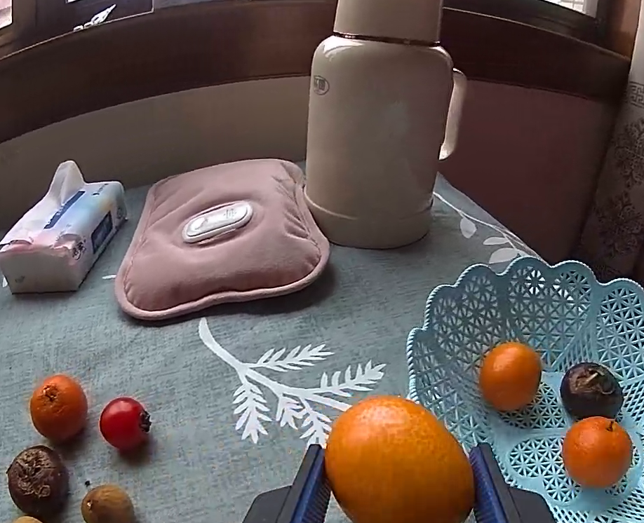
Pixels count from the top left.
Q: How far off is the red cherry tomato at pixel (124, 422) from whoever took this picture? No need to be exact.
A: 21 cm
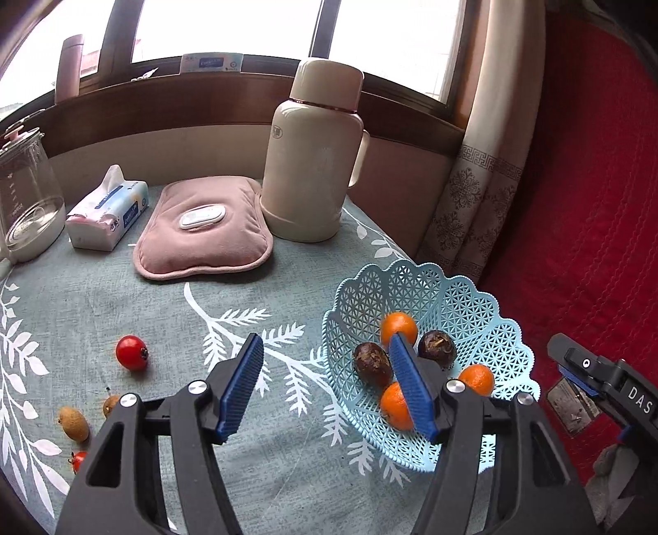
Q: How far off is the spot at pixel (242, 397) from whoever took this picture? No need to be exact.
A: 8 cm
